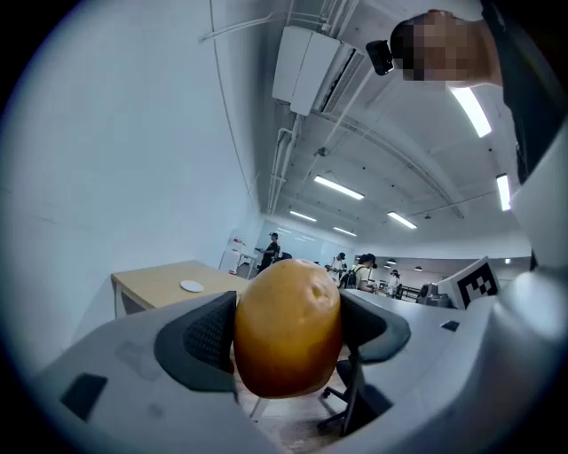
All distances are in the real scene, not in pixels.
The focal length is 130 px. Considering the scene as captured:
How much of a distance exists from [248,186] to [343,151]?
2081 mm

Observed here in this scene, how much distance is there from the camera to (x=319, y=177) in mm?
2469

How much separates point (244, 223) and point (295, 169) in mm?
2098

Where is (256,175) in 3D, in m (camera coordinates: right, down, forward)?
(-0.623, -1.133, 2.826)

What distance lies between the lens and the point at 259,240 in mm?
5309

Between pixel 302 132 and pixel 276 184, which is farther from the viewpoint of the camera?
pixel 276 184

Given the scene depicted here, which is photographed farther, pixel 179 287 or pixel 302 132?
pixel 302 132

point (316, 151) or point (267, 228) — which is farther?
point (267, 228)

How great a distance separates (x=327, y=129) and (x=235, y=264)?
3015mm

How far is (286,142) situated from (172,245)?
77.69 inches

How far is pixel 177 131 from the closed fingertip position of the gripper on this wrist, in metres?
0.957

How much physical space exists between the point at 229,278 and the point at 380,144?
2901 millimetres

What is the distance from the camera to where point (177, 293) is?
564 mm

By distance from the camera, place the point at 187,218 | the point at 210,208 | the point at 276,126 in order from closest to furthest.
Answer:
the point at 187,218 < the point at 210,208 < the point at 276,126

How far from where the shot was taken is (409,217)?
138.71 inches

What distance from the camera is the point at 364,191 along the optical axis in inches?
136.94

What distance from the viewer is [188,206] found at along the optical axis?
946 mm

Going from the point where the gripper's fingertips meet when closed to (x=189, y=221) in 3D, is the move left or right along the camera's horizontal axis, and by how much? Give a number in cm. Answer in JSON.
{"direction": "left", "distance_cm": 84.0}

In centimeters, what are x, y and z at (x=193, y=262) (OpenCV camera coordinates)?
(-93.3, 37.5, 117.8)

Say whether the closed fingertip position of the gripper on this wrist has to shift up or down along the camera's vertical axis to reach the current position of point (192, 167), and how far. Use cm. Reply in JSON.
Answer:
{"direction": "up", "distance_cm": 48.3}

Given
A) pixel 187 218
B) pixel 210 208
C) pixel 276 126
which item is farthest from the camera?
pixel 276 126

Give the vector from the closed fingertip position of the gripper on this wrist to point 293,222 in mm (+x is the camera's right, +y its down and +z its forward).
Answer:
(331, -218, 5362)

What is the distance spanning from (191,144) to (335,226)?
5.625 meters

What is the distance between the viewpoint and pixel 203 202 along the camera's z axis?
116.9 centimetres

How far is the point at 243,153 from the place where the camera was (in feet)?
5.382

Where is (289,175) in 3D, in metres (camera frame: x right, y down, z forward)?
(0.150, -1.628, 4.099)

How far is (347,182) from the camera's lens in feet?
11.144
